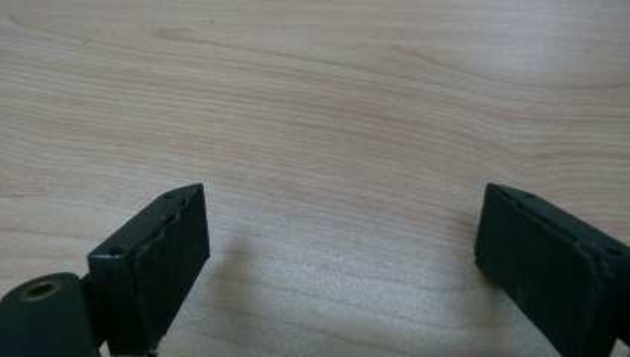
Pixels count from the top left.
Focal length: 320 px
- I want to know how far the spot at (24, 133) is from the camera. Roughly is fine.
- 14 cm.
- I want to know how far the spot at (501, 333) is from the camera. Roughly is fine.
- 9 cm.
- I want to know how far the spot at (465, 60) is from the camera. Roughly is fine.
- 13 cm.
